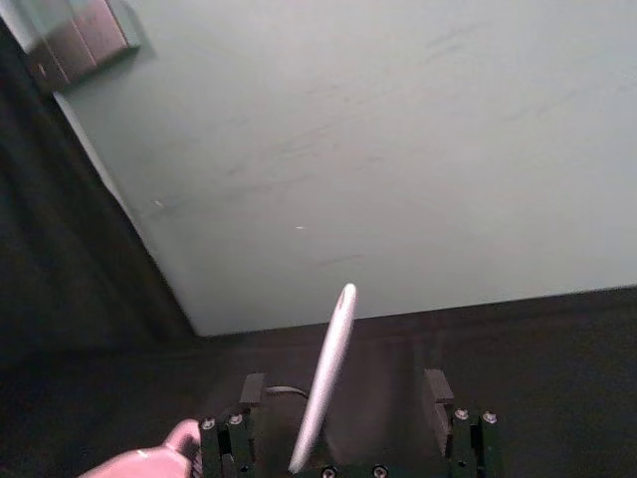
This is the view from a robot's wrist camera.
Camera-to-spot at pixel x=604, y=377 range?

Approx. 30.8 cm.

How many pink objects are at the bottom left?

One

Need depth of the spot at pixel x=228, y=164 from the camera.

Approx. 81.9 cm.

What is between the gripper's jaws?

A thin, pale, stick-like object

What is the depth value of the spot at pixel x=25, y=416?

Approx. 58.8 cm.

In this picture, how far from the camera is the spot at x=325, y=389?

Approx. 22.0 cm.

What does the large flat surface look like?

Plain pale grey, with faint scuffs

